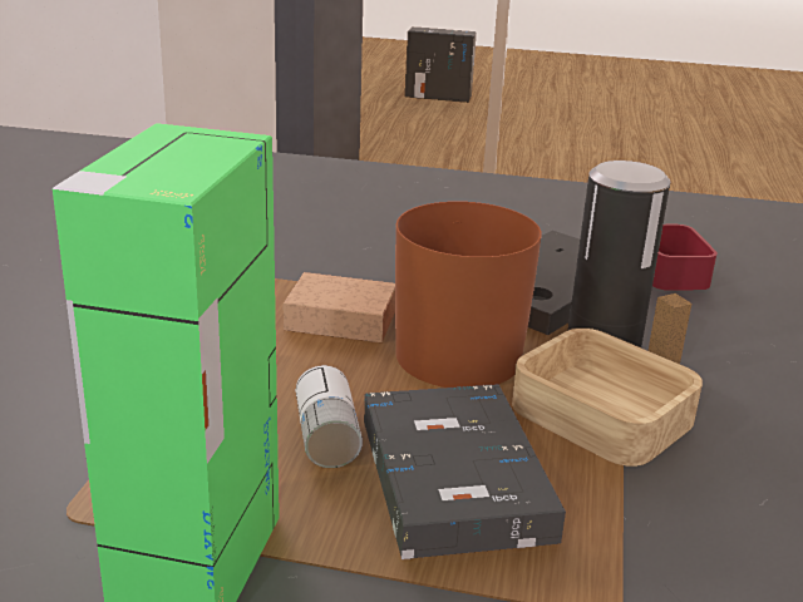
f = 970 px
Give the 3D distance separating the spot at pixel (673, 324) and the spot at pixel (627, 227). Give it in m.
0.07 meters
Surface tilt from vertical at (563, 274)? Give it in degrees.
90 deg
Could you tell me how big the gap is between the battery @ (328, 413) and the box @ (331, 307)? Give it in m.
0.09 meters
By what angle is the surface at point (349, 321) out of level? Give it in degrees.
90 deg
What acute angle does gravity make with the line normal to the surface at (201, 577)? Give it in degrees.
90 deg
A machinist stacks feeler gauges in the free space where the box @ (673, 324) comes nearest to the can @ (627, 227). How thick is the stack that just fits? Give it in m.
0.01 meters
